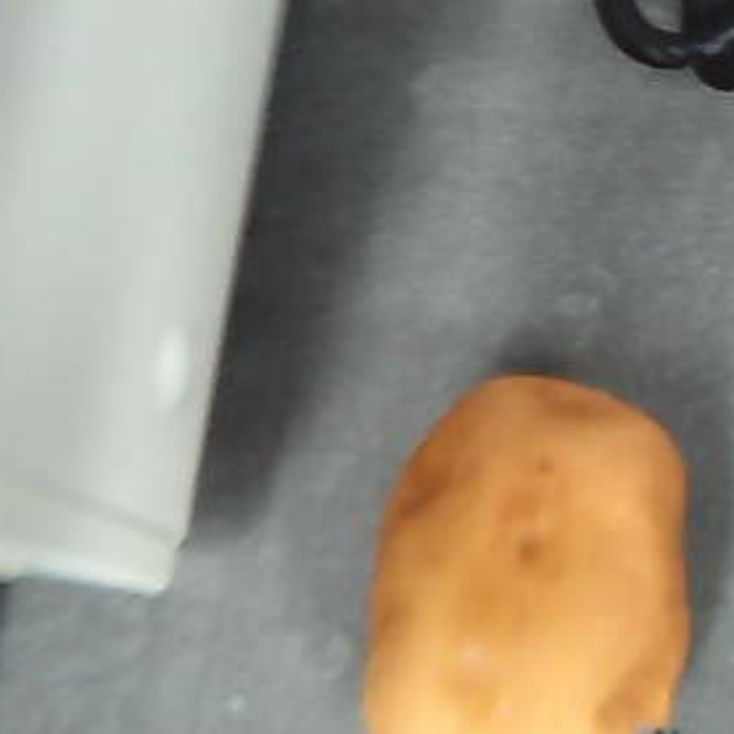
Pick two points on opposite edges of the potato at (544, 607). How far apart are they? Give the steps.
True span ≈ 6.3 cm
Edges: (370, 593), (691, 620)
Span in pixels = sqrt((691 - 370)^2 + (620 - 593)^2) = 322 px
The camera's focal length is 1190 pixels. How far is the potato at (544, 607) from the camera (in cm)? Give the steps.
Depth = focal length * true span / span in pixels = 1190 * 6.3 / 322 = 23.3 cm
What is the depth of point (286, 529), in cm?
29.8
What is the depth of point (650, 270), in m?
0.284
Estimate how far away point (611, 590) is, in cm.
22.5
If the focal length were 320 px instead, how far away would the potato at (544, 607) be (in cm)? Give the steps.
Depth = focal length * true span / span in pixels = 320 * 6.3 / 322 = 6.3 cm
